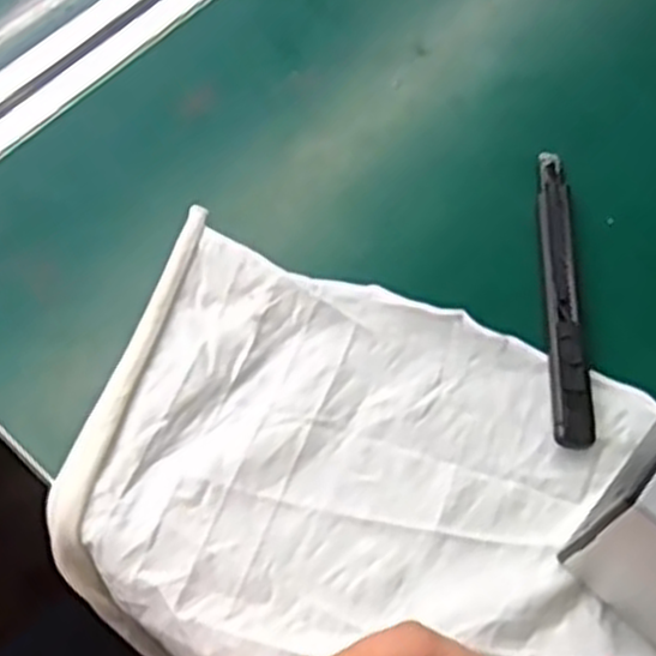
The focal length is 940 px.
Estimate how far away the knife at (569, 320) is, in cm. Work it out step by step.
Edges: (550, 153), (576, 450)
True span across the view ≈ 12.7 cm
Apparent span = √((576 - 550)² + (450 - 153)²) = 298 px
Depth = focal length × true span / apparent span = 940 × 12.7 / 298 = 40.1 cm
